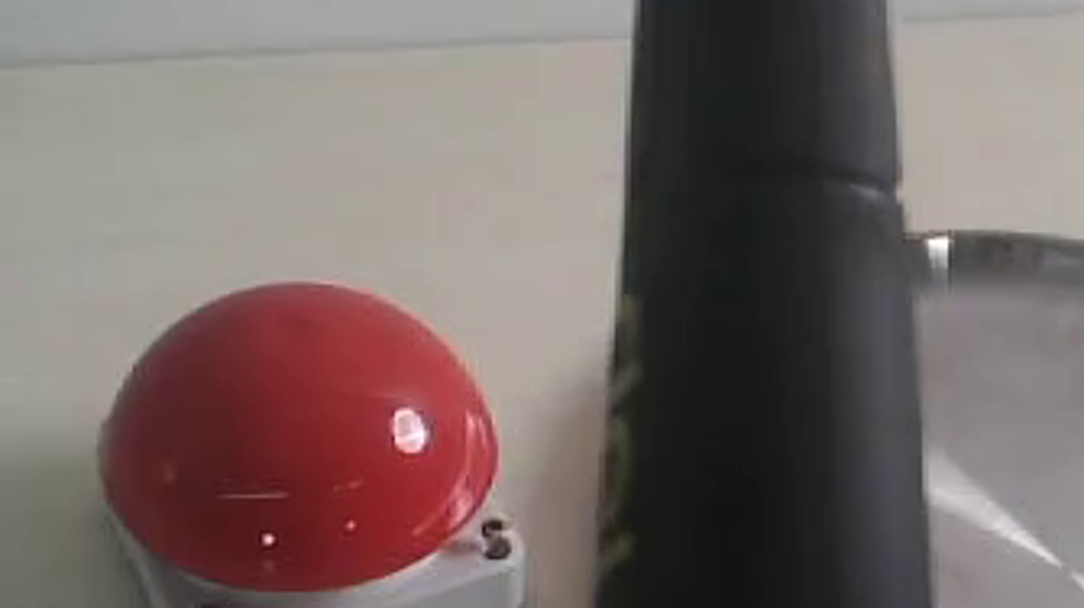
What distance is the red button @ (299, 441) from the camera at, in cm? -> Depth: 37.4 cm.
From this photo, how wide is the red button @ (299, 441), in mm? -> Somewhere near 92 mm.
